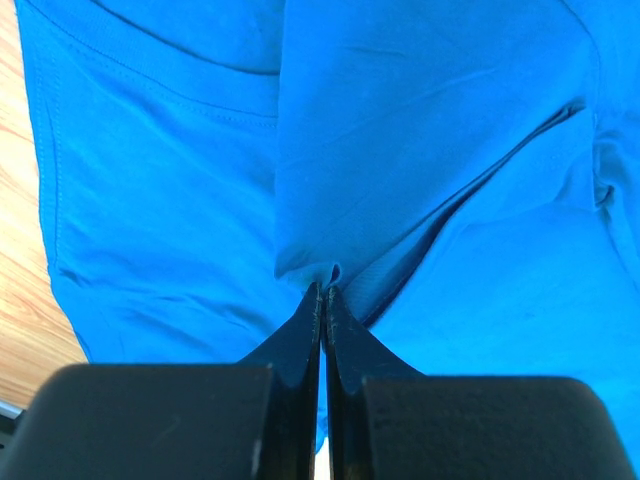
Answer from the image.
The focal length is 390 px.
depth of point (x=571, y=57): 164 mm
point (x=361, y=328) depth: 100 mm
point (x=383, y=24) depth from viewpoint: 154 mm
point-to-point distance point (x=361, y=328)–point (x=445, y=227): 114 mm
